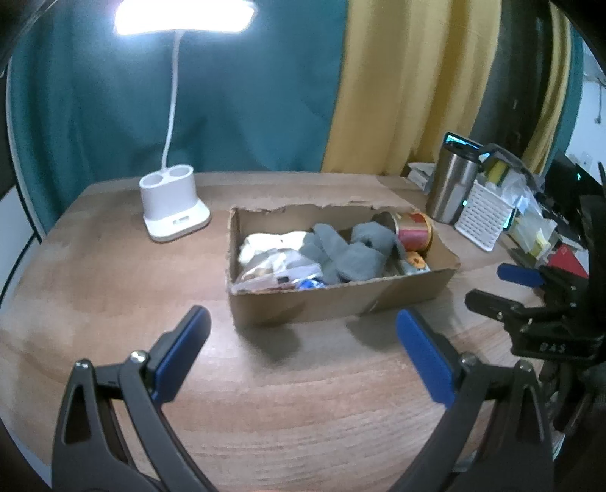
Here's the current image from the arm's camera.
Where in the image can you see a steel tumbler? <451, 186>
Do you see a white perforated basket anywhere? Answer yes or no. Yes
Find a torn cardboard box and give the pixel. <333, 299>
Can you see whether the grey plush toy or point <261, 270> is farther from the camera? The grey plush toy
